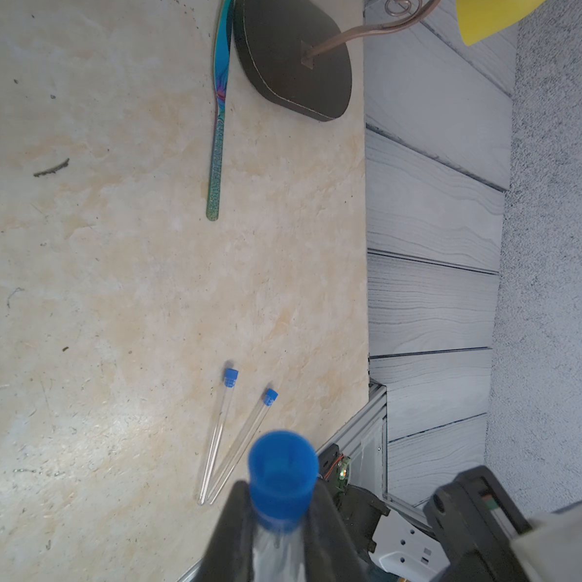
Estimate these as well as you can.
The real width of the blue cap at column 281, row 458 is roughly 0.015 m.
The straight-line distance between the teal utensil at column 223, row 34 and the blue cap at column 281, row 458 is 0.420 m.
